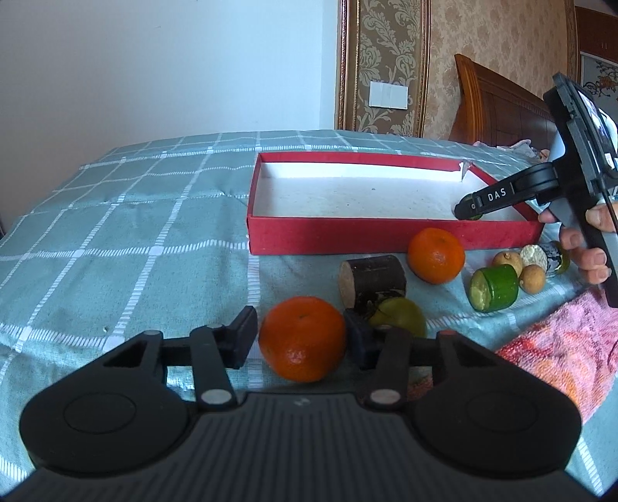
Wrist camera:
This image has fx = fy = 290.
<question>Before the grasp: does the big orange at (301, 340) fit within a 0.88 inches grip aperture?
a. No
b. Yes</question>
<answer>a.</answer>
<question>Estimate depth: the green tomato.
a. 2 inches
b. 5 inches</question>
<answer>b.</answer>
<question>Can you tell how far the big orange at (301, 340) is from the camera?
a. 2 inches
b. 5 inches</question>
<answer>b.</answer>
